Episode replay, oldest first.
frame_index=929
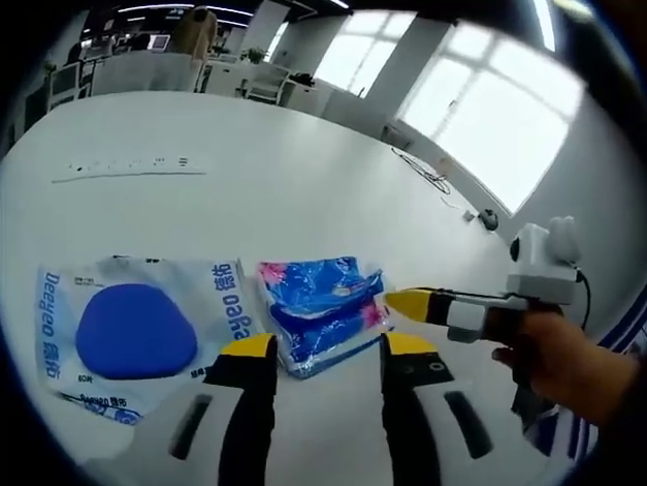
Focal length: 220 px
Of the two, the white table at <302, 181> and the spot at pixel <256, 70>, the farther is the spot at pixel <256, 70>.
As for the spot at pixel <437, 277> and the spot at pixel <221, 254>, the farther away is the spot at pixel <437, 277>.
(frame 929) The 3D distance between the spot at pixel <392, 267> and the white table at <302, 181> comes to 21.5 cm.
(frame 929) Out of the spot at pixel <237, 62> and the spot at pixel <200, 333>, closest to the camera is the spot at pixel <200, 333>.
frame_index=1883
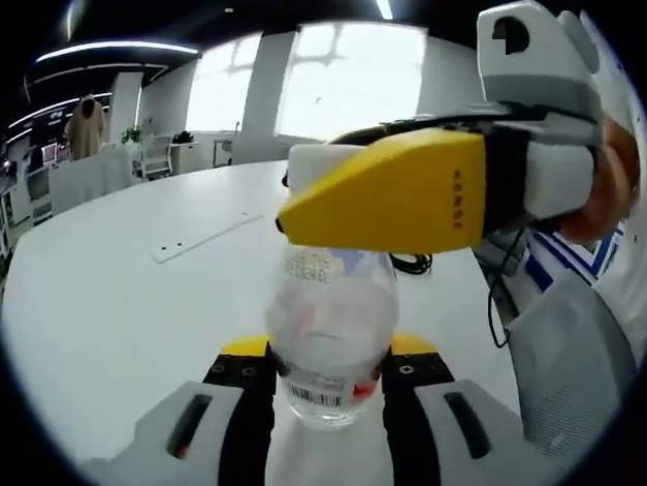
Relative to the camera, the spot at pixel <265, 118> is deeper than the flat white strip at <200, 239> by 223.2 cm.
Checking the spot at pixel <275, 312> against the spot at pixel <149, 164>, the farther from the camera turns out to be the spot at pixel <149, 164>.
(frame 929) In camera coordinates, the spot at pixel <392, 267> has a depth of 31.4 cm.
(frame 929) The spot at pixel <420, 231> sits 46.4 cm from the camera.
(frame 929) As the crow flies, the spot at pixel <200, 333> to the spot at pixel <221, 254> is 9.2 cm.
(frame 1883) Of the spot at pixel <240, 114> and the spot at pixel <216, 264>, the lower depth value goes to the spot at pixel <216, 264>.
